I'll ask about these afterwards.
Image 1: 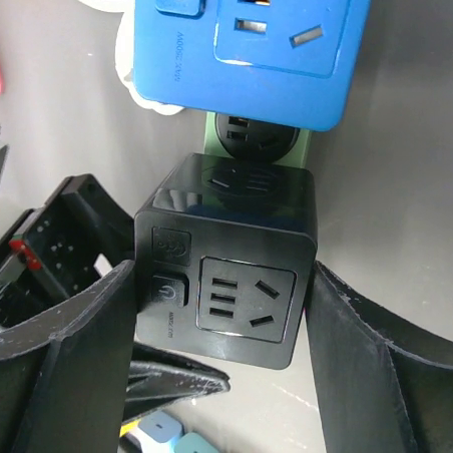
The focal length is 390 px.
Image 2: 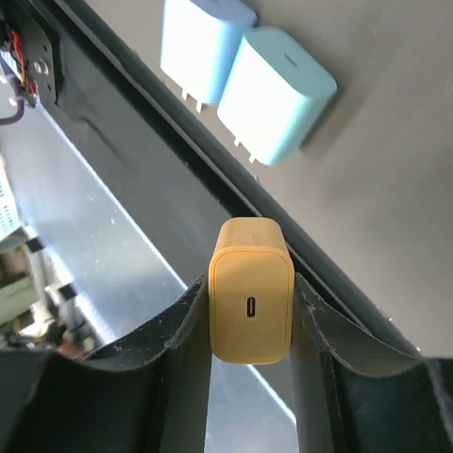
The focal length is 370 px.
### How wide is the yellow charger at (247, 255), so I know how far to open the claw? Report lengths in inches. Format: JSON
{"estimate_in": 1.1}

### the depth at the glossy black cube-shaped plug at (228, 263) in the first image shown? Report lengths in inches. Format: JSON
{"estimate_in": 4.6}

